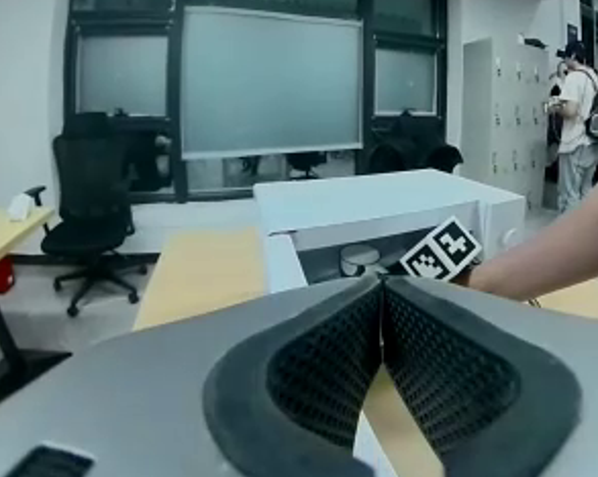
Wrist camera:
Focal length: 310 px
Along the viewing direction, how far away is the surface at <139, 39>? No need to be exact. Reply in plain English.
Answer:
2.2 m, roughly.
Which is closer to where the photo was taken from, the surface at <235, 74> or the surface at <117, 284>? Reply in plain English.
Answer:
The surface at <117, 284> is closer.
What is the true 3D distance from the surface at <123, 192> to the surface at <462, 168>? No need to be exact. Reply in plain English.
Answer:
~3.0 m
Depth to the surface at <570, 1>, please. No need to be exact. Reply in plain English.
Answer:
Around 2.3 m.
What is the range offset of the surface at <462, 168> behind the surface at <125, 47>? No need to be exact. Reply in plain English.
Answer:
Around 0.6 m deeper.
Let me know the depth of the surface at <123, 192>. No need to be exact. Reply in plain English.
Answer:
Maybe 2.1 m.
